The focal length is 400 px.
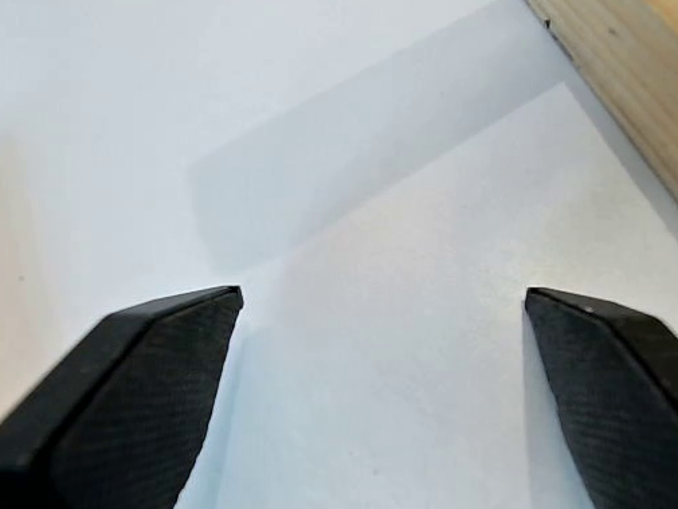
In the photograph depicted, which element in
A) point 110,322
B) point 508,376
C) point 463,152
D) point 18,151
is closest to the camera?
point 110,322

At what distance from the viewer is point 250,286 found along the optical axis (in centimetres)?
11.7

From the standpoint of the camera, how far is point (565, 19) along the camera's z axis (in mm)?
121

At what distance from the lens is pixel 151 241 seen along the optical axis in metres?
0.130

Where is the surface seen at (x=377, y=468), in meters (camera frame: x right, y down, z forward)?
(0.009, 0.048, 0.089)

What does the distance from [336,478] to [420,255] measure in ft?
0.191

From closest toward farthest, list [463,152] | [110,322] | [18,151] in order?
[110,322] < [463,152] < [18,151]

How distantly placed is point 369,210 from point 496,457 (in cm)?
7.1

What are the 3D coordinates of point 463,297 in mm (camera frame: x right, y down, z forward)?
(32, 11, 102)

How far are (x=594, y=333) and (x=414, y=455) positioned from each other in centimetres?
4.8

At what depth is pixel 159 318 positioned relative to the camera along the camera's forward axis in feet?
0.235

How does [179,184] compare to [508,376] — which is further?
[179,184]

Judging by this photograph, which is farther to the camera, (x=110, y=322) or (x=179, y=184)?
(x=179, y=184)

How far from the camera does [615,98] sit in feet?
0.366

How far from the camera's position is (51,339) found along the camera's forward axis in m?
0.123

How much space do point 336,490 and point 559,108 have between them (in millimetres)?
121

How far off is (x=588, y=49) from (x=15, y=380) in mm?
188

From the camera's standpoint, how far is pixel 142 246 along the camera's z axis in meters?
0.130

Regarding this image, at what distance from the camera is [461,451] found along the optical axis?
0.086m

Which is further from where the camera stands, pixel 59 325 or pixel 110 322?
pixel 59 325

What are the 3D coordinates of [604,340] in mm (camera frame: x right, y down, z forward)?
(44, 14, 62)

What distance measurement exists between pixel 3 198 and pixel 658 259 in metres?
0.204

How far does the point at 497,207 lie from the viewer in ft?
0.358
